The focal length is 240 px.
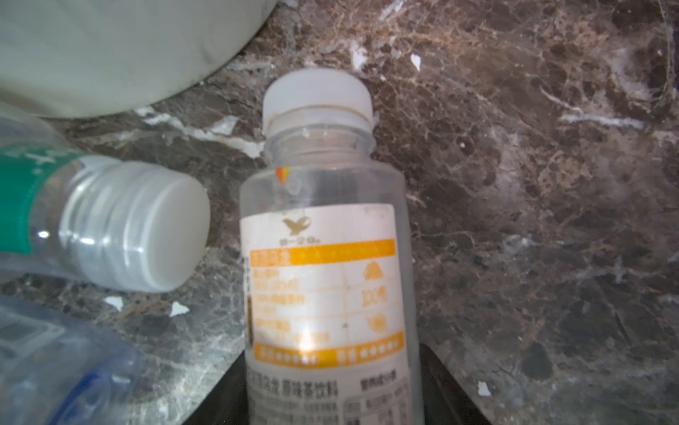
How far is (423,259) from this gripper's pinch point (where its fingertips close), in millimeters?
59

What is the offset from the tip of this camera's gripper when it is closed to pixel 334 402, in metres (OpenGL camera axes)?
(0.001, 0.008, 0.035)

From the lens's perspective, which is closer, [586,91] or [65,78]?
[65,78]

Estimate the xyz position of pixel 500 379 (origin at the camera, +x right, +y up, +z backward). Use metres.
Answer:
(0.080, -0.073, -0.116)

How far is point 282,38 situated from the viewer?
0.396 feet

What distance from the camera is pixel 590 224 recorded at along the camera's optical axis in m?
0.124

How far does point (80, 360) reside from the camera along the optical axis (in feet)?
0.250

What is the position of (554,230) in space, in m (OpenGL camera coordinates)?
(0.113, -0.005, -0.123)

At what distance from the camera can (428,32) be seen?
4.97 inches

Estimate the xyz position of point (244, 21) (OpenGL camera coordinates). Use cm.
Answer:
(-4.2, 8.4, -10.8)

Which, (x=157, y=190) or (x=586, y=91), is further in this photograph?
(x=586, y=91)

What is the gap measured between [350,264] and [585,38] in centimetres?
18.4

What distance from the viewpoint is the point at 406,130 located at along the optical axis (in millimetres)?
122

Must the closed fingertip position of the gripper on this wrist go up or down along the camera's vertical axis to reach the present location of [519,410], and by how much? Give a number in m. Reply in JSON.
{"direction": "down", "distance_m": 0.037}

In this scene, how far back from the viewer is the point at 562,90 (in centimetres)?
12.9

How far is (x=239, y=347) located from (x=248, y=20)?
5.57 inches

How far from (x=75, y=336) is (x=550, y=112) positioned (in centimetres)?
22.5

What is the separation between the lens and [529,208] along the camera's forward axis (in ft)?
0.404

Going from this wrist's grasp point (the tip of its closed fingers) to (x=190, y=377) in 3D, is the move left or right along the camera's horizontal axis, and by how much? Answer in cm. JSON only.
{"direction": "left", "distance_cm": 6.5}

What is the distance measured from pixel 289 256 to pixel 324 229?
0.012 metres

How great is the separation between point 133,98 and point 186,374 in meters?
0.117

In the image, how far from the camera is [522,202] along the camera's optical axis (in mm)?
123

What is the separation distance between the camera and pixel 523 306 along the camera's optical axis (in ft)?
0.391

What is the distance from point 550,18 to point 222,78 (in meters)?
0.179

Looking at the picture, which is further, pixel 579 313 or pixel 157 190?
pixel 579 313
